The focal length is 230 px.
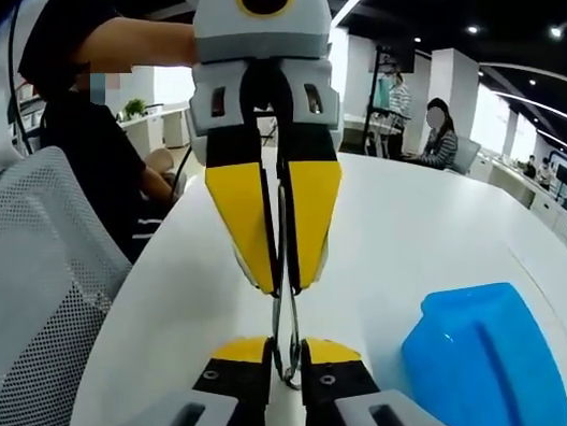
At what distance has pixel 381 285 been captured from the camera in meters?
0.19

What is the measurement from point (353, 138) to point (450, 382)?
275.1 centimetres

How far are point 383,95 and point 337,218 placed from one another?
1717 mm

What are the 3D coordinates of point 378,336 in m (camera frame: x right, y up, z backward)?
(0.073, -0.093, -0.145)

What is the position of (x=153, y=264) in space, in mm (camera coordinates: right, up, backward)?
(-132, -48, -198)

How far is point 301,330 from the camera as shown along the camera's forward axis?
150mm

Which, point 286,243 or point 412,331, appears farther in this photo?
point 412,331

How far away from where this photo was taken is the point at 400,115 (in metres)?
1.53

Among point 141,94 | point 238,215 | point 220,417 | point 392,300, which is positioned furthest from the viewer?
point 141,94

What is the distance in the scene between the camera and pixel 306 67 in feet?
0.37

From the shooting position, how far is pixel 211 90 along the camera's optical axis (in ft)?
0.33

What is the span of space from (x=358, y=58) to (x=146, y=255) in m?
4.67

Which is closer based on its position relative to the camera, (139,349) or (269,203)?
(269,203)

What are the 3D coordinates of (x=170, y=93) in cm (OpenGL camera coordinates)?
(-226.5, 247.2, -371.3)

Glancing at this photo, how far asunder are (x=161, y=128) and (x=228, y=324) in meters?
3.66

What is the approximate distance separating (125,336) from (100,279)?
0.245ft

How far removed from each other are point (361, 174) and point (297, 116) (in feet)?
1.36

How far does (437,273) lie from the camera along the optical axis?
20.8 centimetres

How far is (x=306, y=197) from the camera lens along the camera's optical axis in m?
0.08

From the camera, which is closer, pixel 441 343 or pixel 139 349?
pixel 441 343

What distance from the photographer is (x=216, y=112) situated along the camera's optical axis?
0.315 feet

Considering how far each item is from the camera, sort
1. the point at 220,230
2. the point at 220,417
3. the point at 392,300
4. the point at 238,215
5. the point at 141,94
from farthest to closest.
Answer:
1. the point at 141,94
2. the point at 220,230
3. the point at 392,300
4. the point at 238,215
5. the point at 220,417

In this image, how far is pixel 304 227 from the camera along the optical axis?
78 mm
